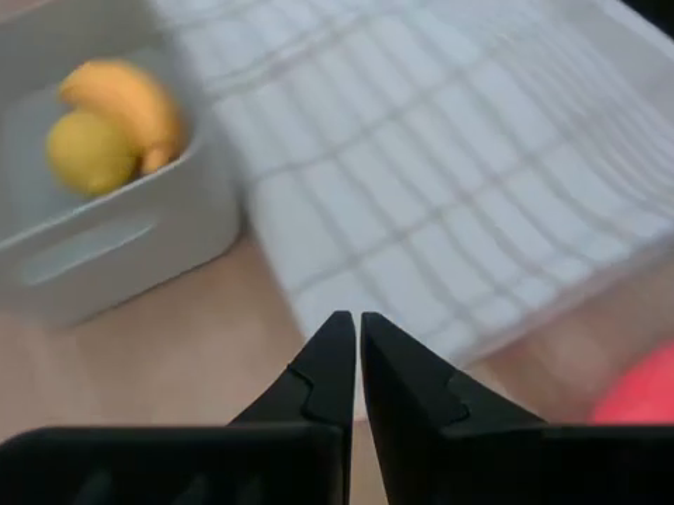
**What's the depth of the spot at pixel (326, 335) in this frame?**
9.0 cm

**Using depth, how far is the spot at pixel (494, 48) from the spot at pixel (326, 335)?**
22.1 cm

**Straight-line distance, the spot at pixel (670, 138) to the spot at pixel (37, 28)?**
34.9 cm

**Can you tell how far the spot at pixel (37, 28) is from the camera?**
26.5 cm

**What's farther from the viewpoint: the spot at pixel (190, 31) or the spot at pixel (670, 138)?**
the spot at pixel (190, 31)

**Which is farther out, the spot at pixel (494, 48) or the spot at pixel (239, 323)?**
the spot at pixel (494, 48)

